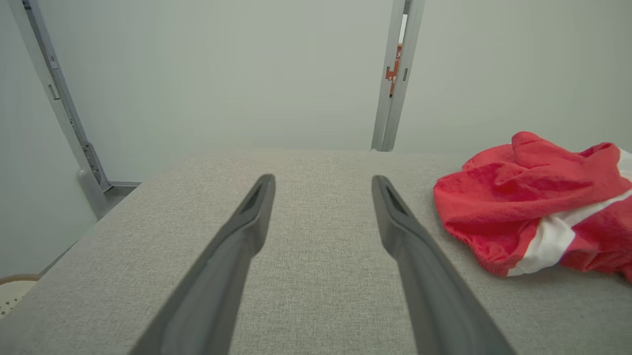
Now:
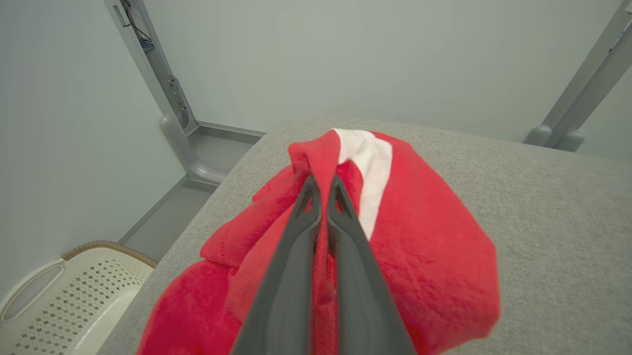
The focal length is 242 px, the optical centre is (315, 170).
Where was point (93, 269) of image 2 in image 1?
[3, 307]
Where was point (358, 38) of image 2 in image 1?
[241, 105]
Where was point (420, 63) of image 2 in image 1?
[284, 119]
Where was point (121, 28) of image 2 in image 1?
[52, 100]
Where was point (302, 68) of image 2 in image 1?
[204, 127]
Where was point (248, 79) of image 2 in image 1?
[159, 139]
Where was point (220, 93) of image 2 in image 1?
[133, 154]
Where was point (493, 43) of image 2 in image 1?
[321, 103]
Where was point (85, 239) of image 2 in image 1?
out of view
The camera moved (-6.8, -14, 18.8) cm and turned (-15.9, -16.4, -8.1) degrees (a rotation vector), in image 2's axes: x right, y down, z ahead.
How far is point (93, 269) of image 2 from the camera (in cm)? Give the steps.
In image 1: (3, 307)
Lens distortion: too large to triangulate
Estimated depth ≈ 43.3 cm
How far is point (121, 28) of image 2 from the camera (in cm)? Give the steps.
In image 1: (52, 100)
Lens distortion: too large to triangulate
Estimated depth ≈ 39.5 cm
